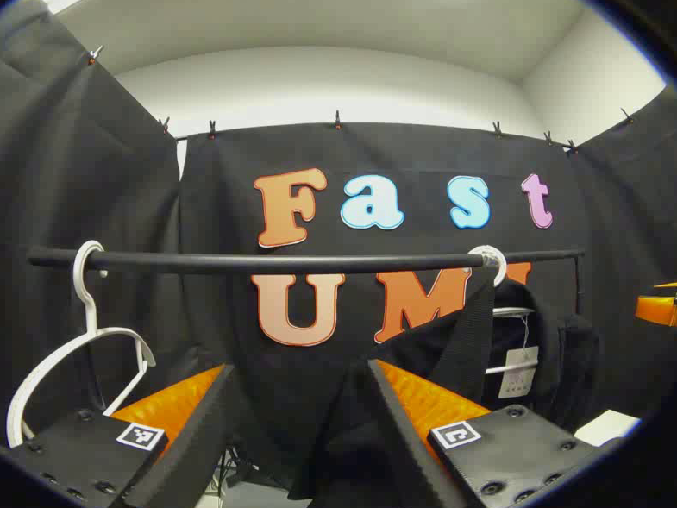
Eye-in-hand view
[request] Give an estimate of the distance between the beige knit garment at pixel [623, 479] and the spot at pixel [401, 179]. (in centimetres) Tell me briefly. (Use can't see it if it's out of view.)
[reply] can't see it
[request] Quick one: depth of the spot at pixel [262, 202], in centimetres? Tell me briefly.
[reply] Maybe 100.5 cm.
